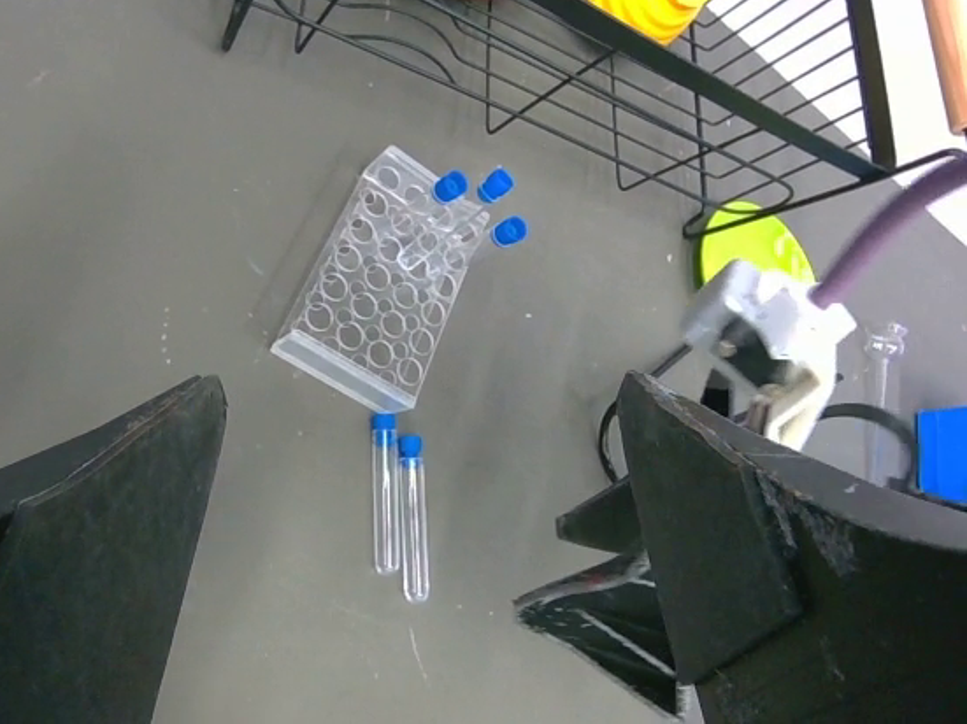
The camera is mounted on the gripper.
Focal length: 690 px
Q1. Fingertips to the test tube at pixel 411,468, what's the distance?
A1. Approximately 24.7cm

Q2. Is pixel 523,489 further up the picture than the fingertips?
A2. No

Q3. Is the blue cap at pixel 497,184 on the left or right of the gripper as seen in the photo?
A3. Right

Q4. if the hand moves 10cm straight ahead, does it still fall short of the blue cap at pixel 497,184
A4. Yes

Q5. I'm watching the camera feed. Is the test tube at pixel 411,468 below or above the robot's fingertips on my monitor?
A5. Below

